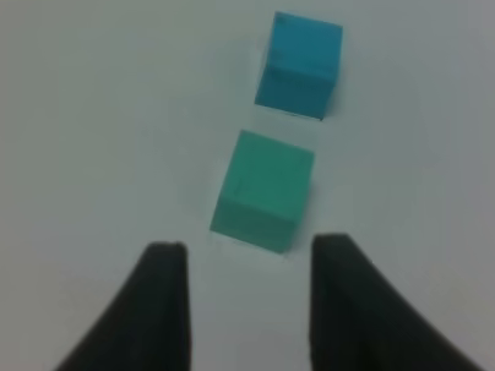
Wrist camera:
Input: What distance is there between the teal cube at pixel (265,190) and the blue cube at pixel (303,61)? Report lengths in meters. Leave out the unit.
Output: 0.084
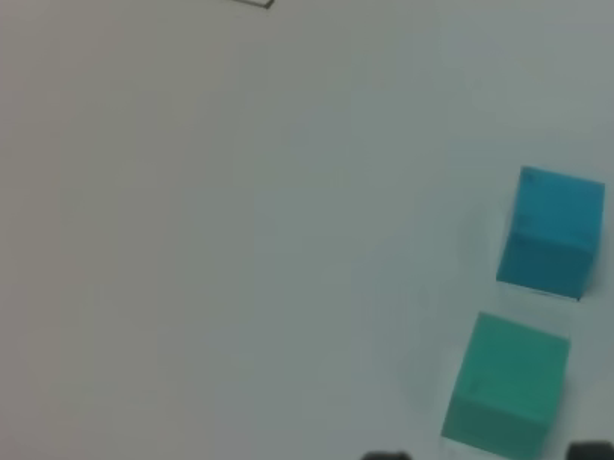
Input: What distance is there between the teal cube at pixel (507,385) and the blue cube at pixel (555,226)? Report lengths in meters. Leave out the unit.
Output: 0.085
